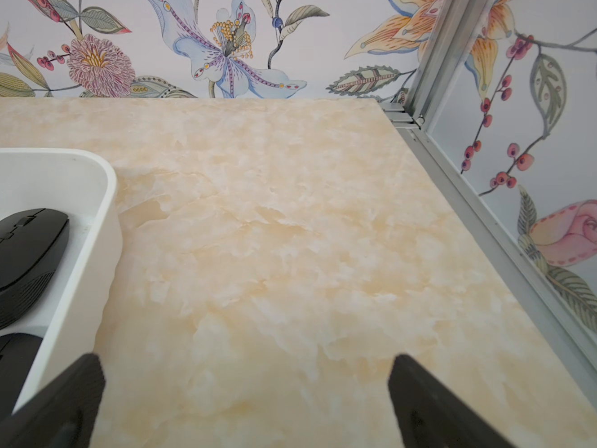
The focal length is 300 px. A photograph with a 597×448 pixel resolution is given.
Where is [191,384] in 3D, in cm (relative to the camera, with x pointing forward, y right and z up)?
(17.6, -6.5, -8.9)

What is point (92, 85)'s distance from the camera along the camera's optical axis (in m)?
0.386

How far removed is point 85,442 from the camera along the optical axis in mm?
82

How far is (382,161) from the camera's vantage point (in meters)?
0.356

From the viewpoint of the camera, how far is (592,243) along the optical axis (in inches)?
11.99

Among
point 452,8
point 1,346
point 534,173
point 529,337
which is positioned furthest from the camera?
point 452,8

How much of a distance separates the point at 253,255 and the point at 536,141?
1.008 feet

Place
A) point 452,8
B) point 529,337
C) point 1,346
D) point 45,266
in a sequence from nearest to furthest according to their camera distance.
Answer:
point 1,346, point 45,266, point 529,337, point 452,8

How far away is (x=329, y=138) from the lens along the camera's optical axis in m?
0.373

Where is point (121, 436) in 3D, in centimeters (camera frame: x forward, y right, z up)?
(15.4, -9.5, -10.6)

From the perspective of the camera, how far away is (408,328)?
22.6 centimetres

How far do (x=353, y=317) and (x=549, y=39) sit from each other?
1.044 feet

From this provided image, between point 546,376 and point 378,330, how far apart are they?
0.100 meters

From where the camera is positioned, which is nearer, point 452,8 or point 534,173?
point 534,173

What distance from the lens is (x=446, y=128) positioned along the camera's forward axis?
462 mm

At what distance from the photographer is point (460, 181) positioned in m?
0.428

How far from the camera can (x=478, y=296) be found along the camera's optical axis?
0.835 feet

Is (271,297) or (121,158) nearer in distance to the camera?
(271,297)

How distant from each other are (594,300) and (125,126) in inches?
19.27

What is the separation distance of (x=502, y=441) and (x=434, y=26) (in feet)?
1.579

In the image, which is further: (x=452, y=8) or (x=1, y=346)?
(x=452, y=8)

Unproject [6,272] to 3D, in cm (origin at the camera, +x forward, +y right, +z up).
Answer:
(16.5, -18.7, -3.0)

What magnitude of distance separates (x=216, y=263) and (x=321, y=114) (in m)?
0.263
